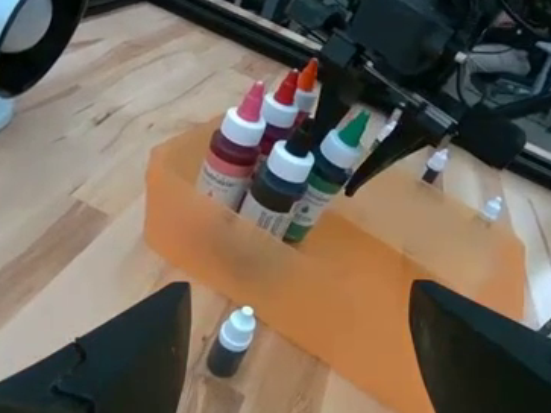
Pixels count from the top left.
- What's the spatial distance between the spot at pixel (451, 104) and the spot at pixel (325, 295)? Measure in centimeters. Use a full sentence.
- The spot at pixel (451, 104) and the spot at pixel (325, 295) sit about 15.4 cm from each other.
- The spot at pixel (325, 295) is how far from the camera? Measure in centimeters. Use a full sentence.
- Along the camera's viewing axis, the spot at pixel (325, 295) is 29.7 cm out.
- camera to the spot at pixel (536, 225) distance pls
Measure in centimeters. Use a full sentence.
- The spot at pixel (536, 225) lies at roughly 64.2 cm from the camera.
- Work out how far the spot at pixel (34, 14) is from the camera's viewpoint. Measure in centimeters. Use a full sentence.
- The range from the camera to the spot at pixel (34, 14) is 33.4 cm.
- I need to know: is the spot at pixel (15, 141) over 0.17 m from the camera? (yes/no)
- yes
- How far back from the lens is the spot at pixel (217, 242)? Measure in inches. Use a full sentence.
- The z-distance from the camera to the spot at pixel (217, 242) is 12.5 in.
